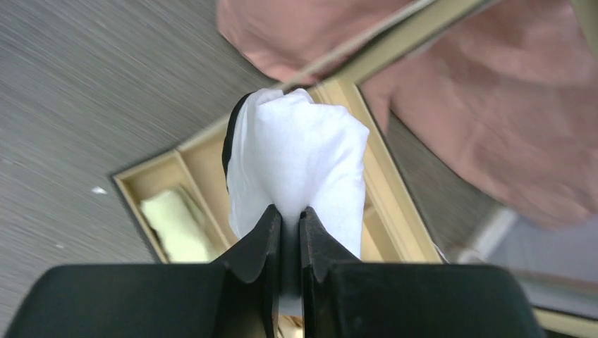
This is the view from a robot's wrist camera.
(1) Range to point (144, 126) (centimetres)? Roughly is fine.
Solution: Maybe 34 centimetres.
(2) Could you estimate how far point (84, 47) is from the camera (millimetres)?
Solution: Its depth is about 324 millimetres.
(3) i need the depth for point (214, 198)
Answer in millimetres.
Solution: 351 millimetres, roughly.
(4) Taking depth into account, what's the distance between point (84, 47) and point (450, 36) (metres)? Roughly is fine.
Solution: Estimated: 0.38 metres.
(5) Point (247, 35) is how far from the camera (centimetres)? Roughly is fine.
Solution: Its depth is about 31 centimetres.
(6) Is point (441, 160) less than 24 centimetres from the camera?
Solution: no
